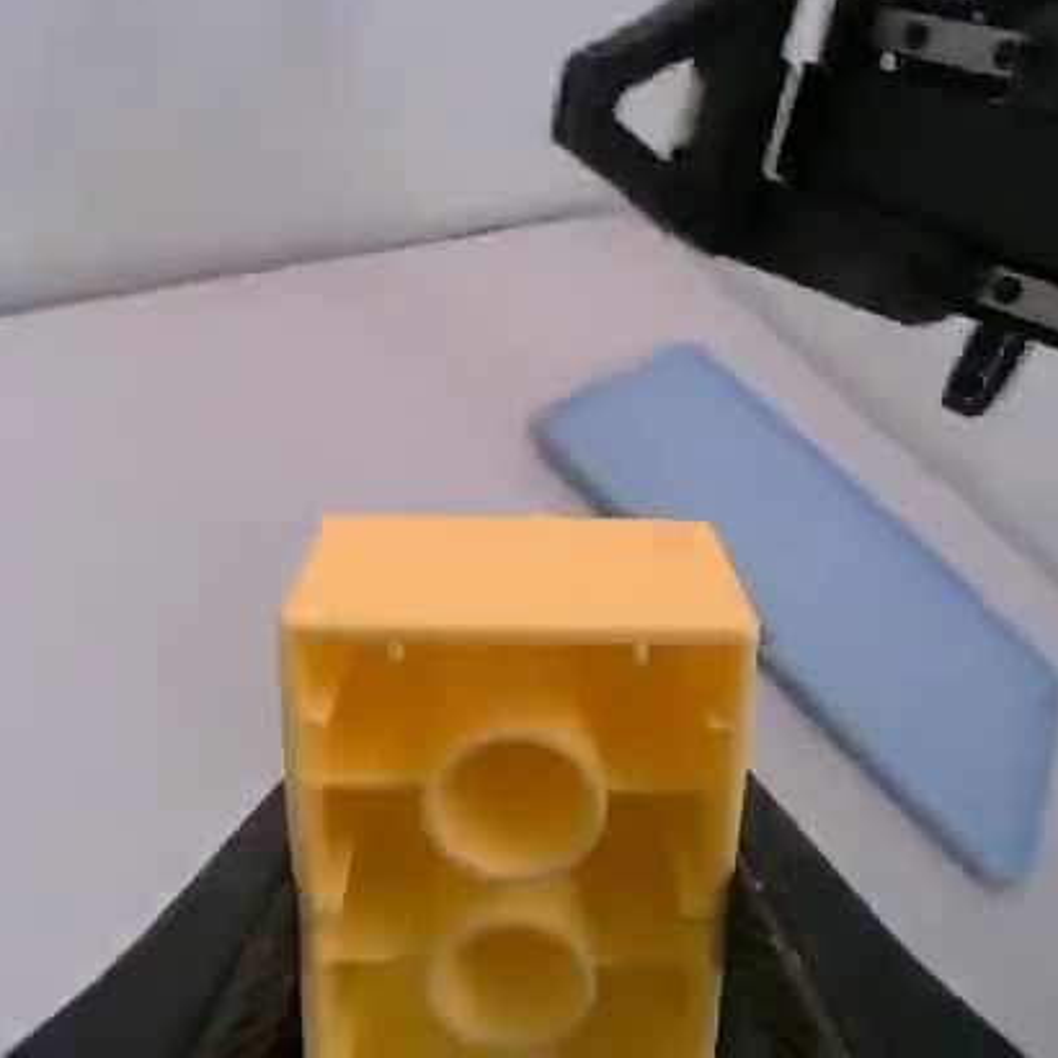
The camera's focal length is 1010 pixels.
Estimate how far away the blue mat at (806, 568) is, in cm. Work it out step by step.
True size ≈ 38.9 cm
Endpoints: (611, 376), (1045, 803)
Size in pixels = √((1045 − 611)² + (803 − 376)²) = 609 px
Distance from the camera = focal length × true size ÷ size in pixels = 1010 × 38.9 ÷ 609 = 64.5 cm
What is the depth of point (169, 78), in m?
0.469
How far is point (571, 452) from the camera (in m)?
0.621
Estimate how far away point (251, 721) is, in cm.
38.3
